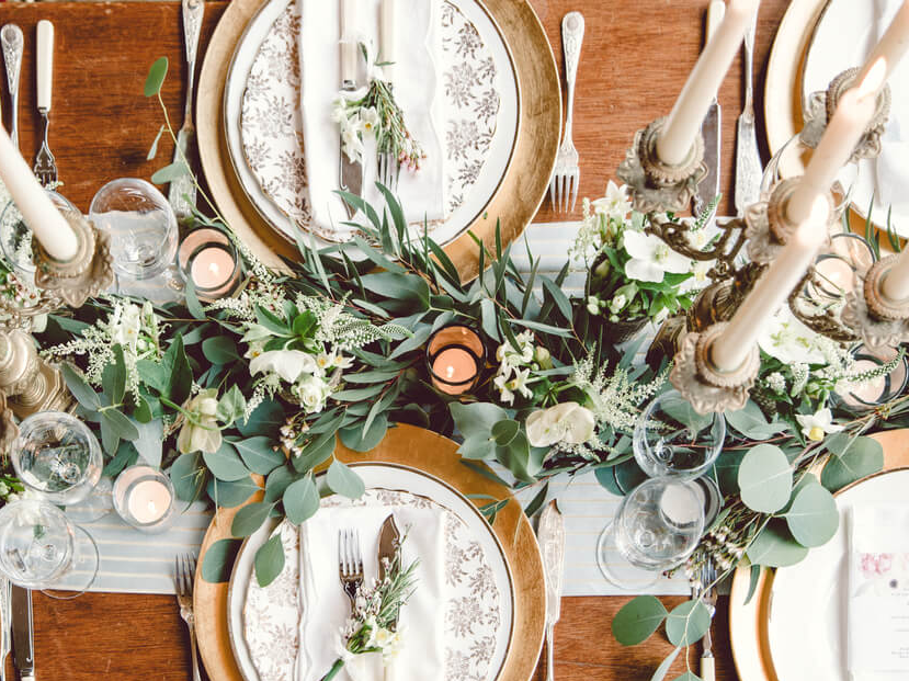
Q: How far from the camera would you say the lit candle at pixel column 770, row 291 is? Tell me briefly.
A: That's 0.520 m.
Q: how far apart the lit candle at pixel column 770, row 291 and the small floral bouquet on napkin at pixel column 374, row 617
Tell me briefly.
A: Roughly 0.436 m.
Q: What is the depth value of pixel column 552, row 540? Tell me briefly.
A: Looks like 0.821 m.
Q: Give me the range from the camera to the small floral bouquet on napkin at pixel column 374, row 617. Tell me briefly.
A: The depth is 0.777 m.
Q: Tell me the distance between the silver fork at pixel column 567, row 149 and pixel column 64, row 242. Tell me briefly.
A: Roughly 0.499 m.
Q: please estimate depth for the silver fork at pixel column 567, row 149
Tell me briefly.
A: Approximately 0.862 m.
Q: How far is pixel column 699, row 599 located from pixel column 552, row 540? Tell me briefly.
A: They're about 0.136 m apart.
